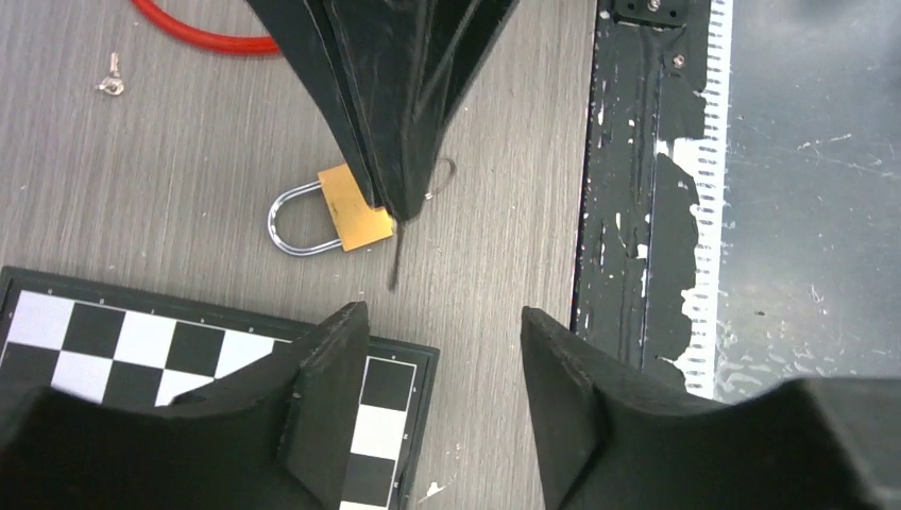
To drag the black-and-white chessboard near (126, 347) away from the centre of the photo, which way should it be pulled, right or left? Left
If the wrist camera were remounted upside down, on which side of the brass padlock near (364, 223) would the gripper show up in its photos, left or right? Left
